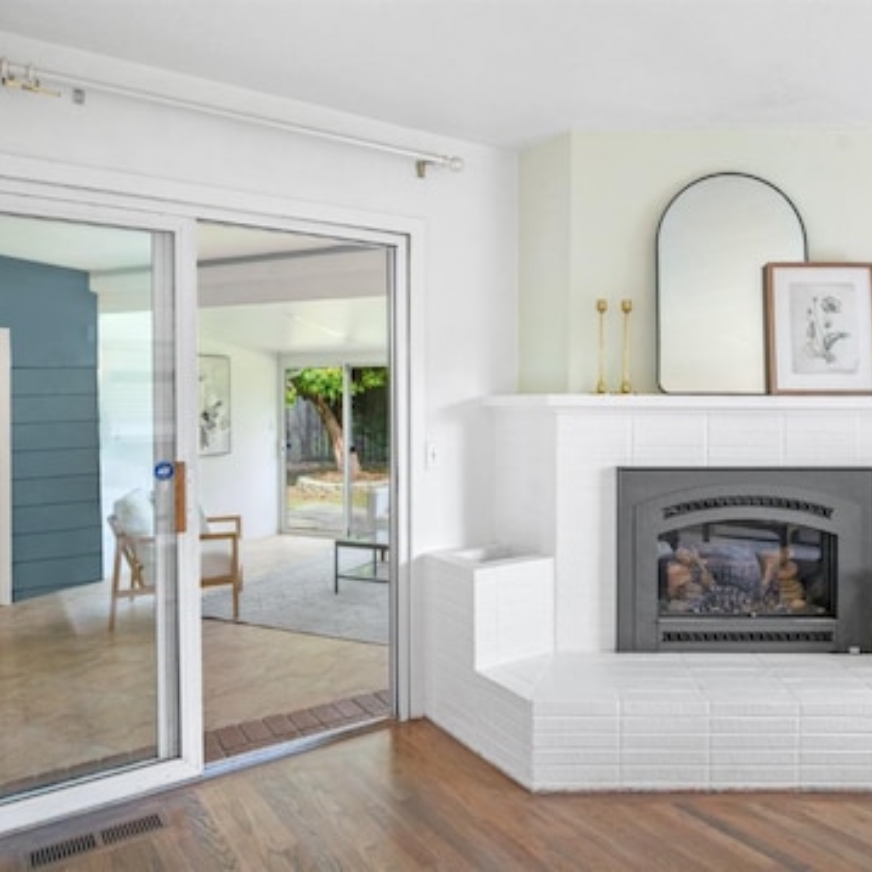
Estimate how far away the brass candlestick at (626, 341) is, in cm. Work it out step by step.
Opposite edges: (626, 298), (625, 394)
Physical size ≈ 37.6 cm
Size in pixels = √((626 - 625)² + (394 - 298)²) = 96 px
Focal length ≈ 800 px
Distance = focal length × physical size / size in pixels = 800 × 37.6 / 96 = 313.3 cm
